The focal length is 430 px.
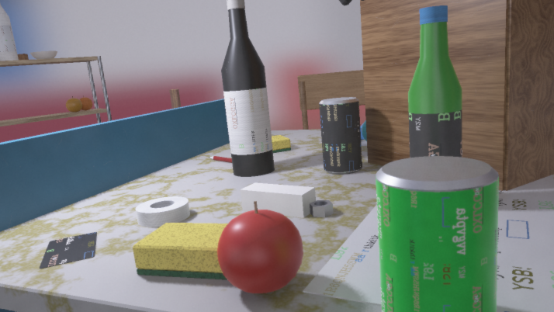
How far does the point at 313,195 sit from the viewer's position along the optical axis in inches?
21.65

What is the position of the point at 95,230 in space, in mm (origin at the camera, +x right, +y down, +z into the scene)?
(-232, 95, 560)

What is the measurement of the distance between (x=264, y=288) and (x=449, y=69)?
1.050ft

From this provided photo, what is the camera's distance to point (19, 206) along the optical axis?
0.615m

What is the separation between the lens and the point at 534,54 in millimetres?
542

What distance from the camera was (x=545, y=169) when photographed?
1.938ft

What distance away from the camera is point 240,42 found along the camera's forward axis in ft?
2.405

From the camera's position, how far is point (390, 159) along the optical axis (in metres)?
0.724

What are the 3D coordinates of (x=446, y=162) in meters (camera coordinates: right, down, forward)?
(0.112, 0.004, 0.283)

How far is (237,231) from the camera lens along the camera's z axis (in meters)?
0.341

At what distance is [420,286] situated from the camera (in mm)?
257

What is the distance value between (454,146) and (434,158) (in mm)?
216

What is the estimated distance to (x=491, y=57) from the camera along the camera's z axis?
1.756ft

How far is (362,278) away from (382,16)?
0.464 metres

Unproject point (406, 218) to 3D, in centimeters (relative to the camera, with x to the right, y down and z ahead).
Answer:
(7.7, 3.7, 25.4)

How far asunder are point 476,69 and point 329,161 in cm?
26.4

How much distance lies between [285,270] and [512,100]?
38.1cm
